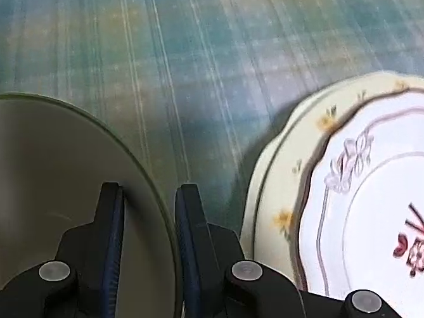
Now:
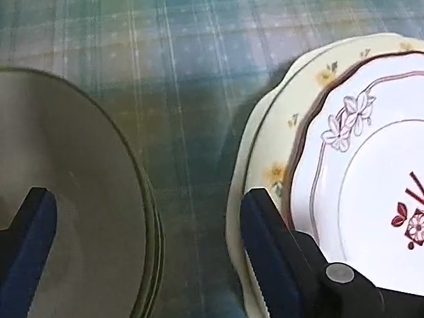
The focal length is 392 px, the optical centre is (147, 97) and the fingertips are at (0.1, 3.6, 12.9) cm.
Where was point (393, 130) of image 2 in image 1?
[391, 166]
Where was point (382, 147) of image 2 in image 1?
[382, 183]
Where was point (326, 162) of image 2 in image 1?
[330, 204]
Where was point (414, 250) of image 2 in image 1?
[416, 277]
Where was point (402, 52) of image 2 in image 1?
[397, 91]
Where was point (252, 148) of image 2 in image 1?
[259, 197]
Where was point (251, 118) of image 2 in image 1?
[257, 168]
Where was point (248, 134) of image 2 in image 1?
[255, 184]
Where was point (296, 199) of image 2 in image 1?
[303, 242]
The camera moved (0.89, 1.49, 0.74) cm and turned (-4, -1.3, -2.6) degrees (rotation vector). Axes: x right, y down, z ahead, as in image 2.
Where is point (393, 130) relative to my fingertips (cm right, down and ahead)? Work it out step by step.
Match in image 1: (391, 166)
Lens distortion: too large to triangulate
Estimated depth ~ 18.8 cm
Right of the camera ~ 13.8 cm
Down from the camera ~ 1.9 cm
Offset = (right, down, depth) - fingertips = (13.8, 1.9, 18.8) - (0.1, 3.6, 12.9) = (13.7, -1.7, 5.9) cm
Would the fingertips close on that exact spot? no
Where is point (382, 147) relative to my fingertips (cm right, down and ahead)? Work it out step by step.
Match in image 1: (382, 183)
Lens distortion: too large to triangulate
Estimated depth ~ 18.6 cm
Right of the camera ~ 12.9 cm
Down from the camera ~ 2.8 cm
Offset = (right, down, depth) - fingertips = (12.9, 2.8, 18.6) - (0.1, 3.6, 12.9) = (12.8, -0.8, 5.7) cm
Would the fingertips close on that exact spot? no
